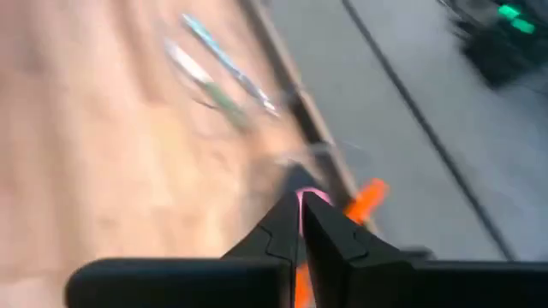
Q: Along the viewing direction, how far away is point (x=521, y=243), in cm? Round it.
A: About 164 centimeters.
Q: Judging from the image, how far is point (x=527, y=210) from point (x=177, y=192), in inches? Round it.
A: The distance is about 86 inches.
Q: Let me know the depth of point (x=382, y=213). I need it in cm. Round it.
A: Its depth is about 156 centimeters.
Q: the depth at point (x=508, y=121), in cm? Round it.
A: Approximately 163 centimeters.
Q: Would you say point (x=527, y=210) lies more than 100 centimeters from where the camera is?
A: Yep
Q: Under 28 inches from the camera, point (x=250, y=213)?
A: Yep
